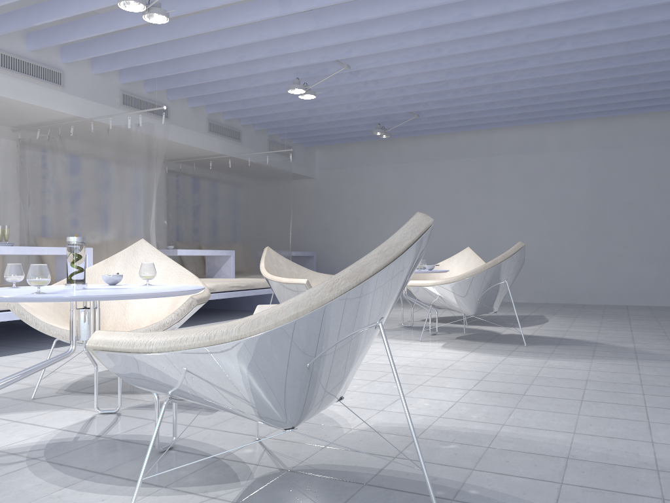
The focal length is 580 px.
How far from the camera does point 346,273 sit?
1332 millimetres

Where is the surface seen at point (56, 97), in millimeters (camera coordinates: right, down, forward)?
(-2539, -1405, 5292)

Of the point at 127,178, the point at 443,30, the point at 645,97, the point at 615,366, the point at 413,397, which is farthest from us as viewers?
the point at 645,97

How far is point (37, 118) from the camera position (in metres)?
5.57

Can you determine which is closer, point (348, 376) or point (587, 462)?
point (348, 376)

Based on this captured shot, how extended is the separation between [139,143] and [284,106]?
239 cm

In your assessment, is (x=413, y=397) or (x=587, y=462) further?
(x=413, y=397)

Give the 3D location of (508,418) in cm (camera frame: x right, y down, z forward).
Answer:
(69, 66, 231)

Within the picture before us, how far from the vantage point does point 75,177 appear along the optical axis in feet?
18.2

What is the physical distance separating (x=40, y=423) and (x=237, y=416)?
0.76m

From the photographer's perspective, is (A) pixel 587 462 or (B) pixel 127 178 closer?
(A) pixel 587 462

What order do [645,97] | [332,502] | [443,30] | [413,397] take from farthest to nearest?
[645,97] > [443,30] > [413,397] > [332,502]

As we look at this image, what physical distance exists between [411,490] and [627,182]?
737cm

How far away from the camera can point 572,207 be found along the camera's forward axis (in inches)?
317

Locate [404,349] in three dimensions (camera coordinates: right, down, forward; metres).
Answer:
(0.49, 0.69, 4.07)

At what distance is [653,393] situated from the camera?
8.89ft

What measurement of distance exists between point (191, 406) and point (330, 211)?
733 cm

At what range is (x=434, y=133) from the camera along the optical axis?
848 centimetres

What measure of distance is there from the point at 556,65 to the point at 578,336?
2.77 metres

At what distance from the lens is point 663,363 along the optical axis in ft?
11.5

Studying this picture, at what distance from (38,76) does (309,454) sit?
466 cm

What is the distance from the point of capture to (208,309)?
7.40m

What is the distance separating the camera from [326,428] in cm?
219
